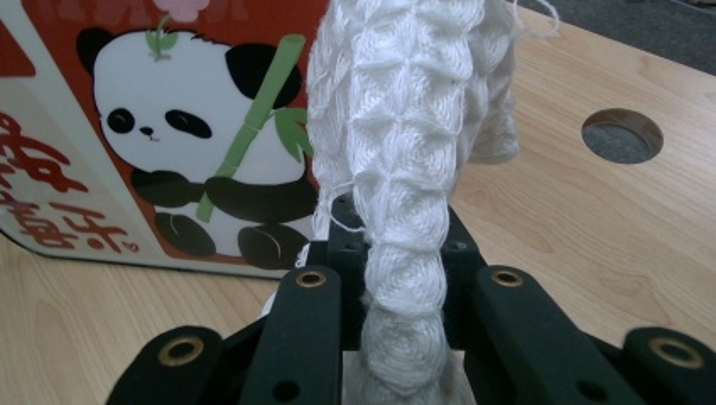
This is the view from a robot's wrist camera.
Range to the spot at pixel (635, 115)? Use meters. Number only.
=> 0.263
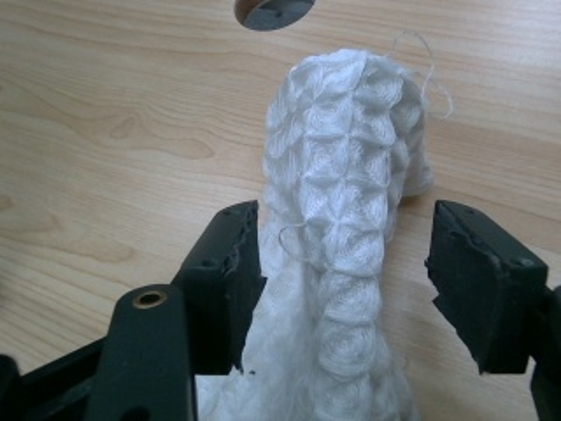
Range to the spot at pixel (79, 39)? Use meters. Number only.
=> 0.255
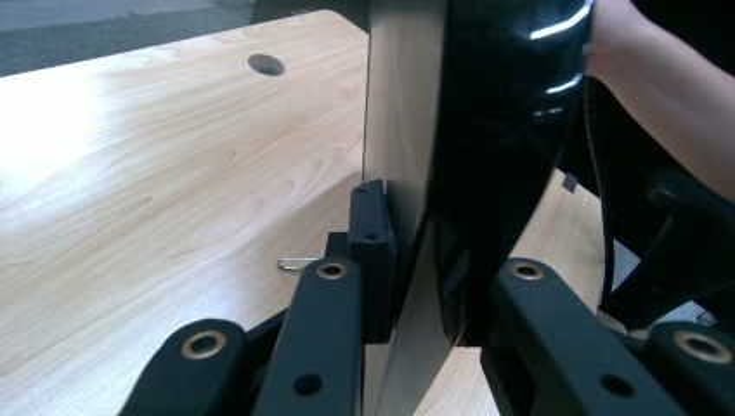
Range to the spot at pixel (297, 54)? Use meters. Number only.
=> 0.548
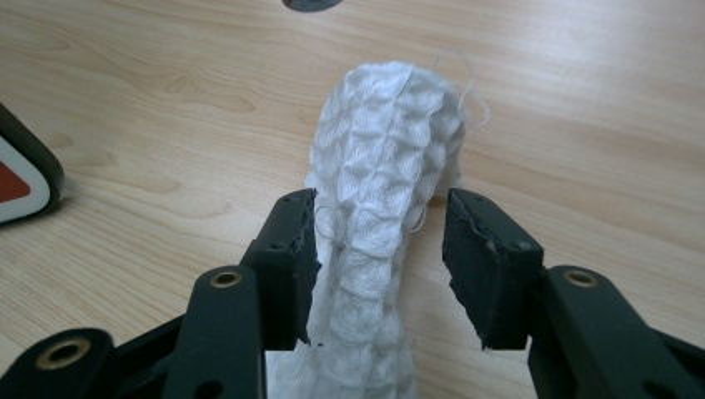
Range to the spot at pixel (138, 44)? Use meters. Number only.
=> 0.244
